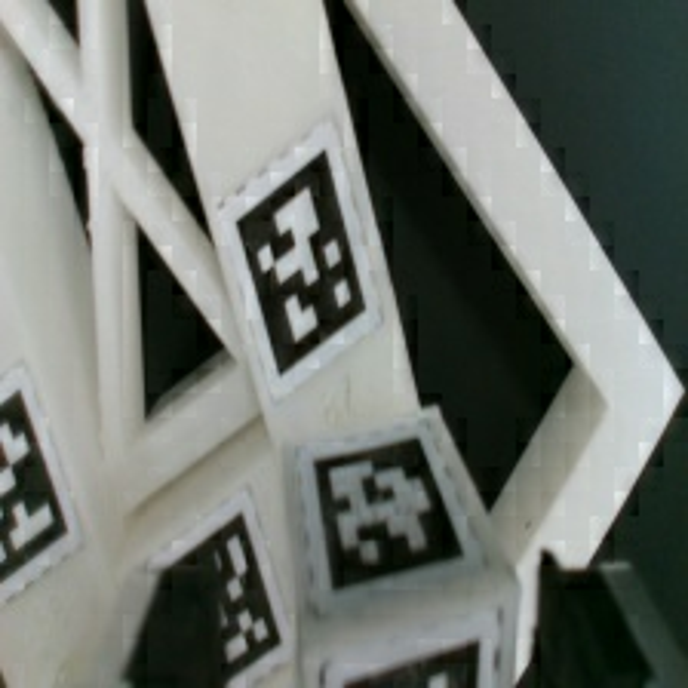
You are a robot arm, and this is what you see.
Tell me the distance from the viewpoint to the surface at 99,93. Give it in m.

~0.099 m

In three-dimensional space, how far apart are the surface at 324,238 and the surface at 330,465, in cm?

~2.6 cm

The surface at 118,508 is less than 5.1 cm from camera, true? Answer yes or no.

no

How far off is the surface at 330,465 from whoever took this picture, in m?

~0.083 m

